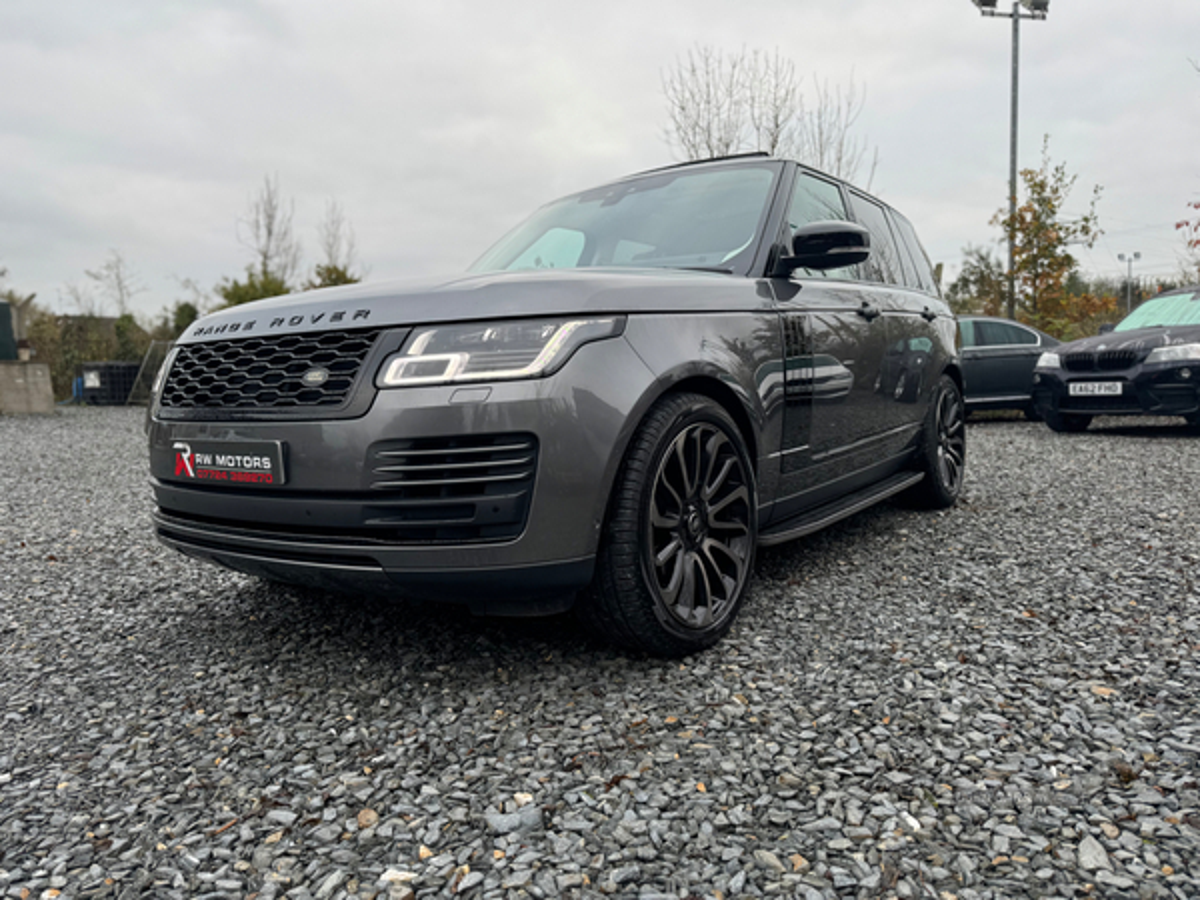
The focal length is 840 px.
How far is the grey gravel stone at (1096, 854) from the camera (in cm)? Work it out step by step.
Edge pixels: (1089, 834), (1089, 870)
Real size ≈ 7.2 cm
Size in pixels = 870 − 834 = 36 px
Depth = focal length × real size / size in pixels = 840 × 7.2 / 36 = 168.0 cm
